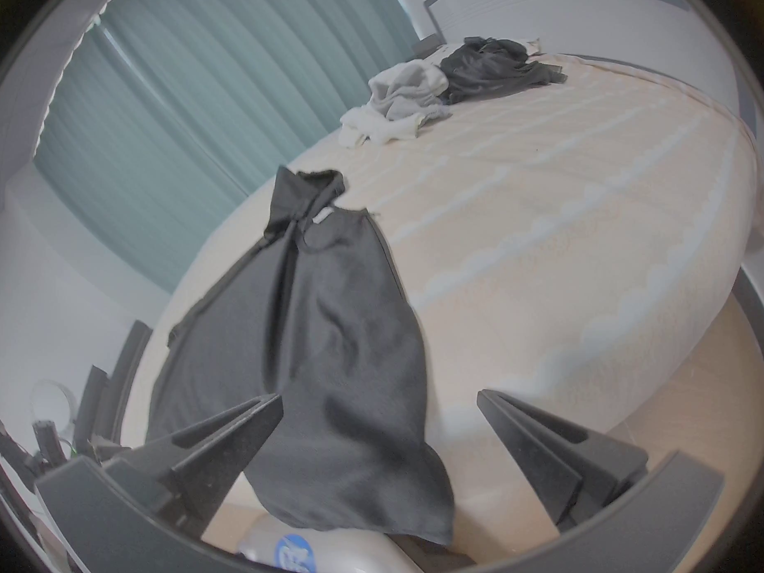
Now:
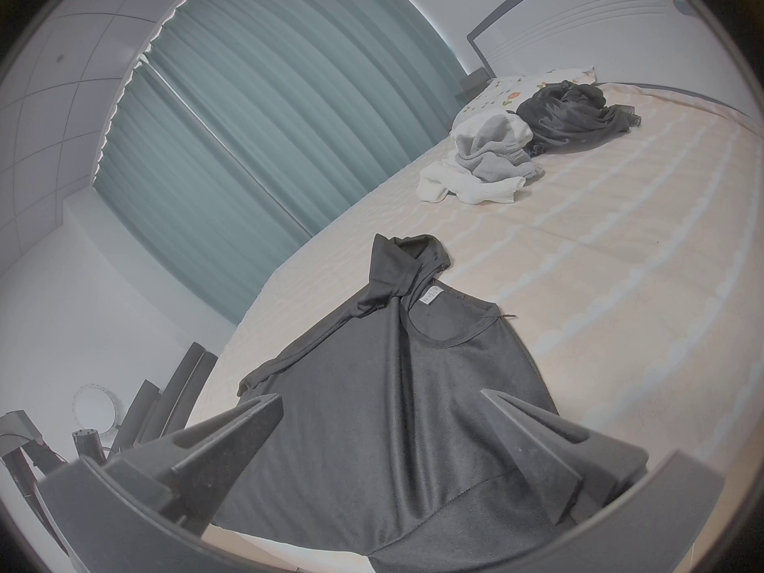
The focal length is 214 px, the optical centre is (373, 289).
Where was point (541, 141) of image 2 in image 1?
[456, 89]
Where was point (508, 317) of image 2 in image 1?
[373, 215]
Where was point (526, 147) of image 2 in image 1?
[440, 95]
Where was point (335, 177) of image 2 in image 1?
[274, 135]
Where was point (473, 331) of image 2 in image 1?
[342, 230]
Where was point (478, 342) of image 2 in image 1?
[346, 240]
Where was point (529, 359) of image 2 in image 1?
[385, 246]
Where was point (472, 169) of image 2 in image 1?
[385, 112]
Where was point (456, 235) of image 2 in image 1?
[359, 169]
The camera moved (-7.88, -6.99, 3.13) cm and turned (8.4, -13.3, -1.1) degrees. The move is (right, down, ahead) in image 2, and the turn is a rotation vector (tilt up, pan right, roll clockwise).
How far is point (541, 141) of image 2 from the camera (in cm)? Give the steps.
Same point in image 1: (456, 89)
Lens distortion: too large to triangulate
Depth ≈ 30.0 cm
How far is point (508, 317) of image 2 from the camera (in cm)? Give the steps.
Same point in image 1: (373, 215)
Lens distortion: too large to triangulate
Depth ≈ 19.2 cm
